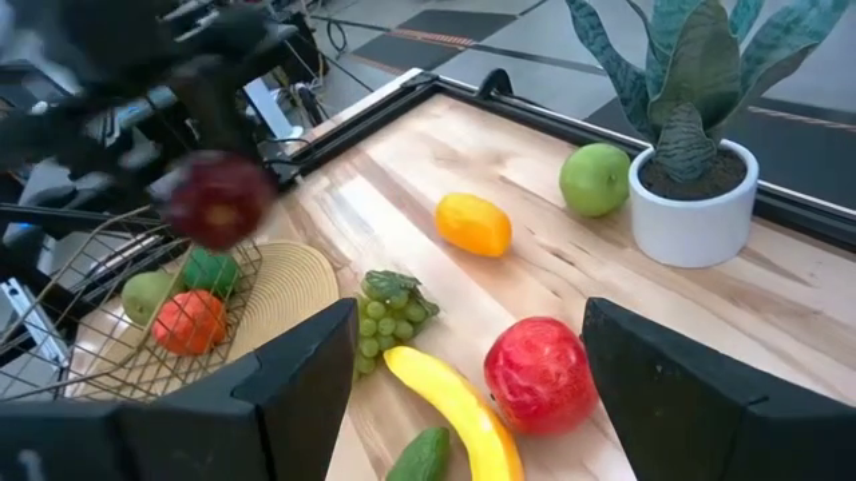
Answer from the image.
Please find the distance between the orange-yellow fruit and the gripper's fingertips. Report lengths in cm. Return JSON.
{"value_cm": 34.4}
